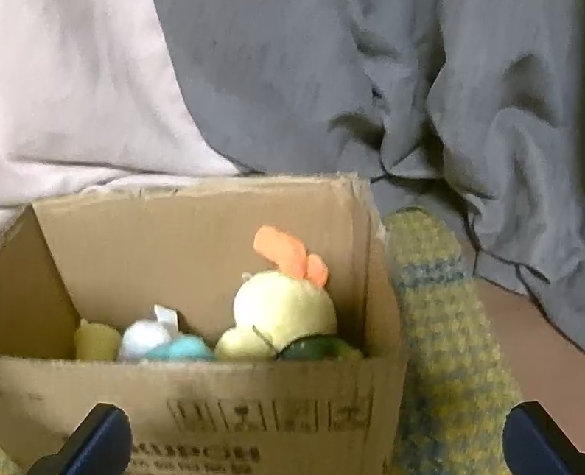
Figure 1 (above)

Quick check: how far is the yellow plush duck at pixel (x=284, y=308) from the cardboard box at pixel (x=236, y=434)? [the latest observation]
95 mm
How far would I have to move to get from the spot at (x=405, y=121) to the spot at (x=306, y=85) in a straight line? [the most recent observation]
102 mm
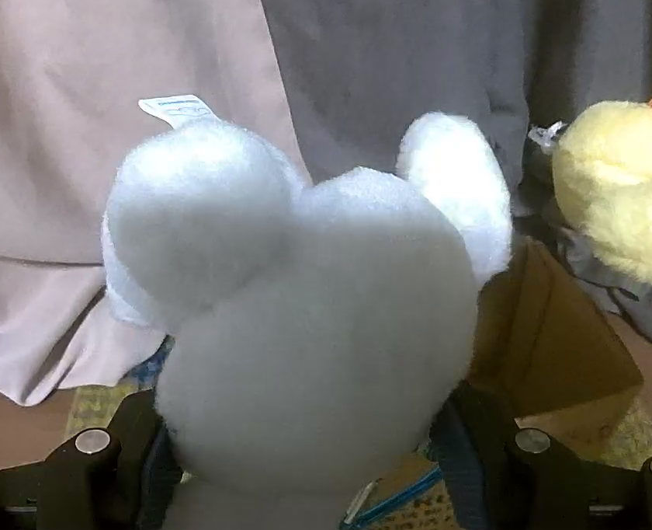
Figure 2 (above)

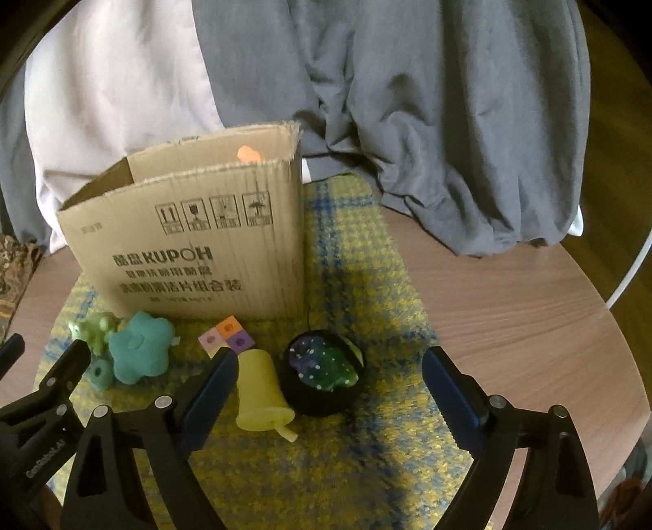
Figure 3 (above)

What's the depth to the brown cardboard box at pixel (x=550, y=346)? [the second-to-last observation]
307 mm
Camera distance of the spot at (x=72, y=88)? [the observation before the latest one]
329 mm
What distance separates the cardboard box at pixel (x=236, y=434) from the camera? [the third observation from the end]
178 mm
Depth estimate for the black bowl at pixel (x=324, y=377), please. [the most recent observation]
141 mm
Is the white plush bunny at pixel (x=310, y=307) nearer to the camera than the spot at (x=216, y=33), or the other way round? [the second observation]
The white plush bunny at pixel (x=310, y=307)
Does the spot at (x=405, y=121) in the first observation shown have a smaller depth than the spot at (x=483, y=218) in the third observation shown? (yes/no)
No
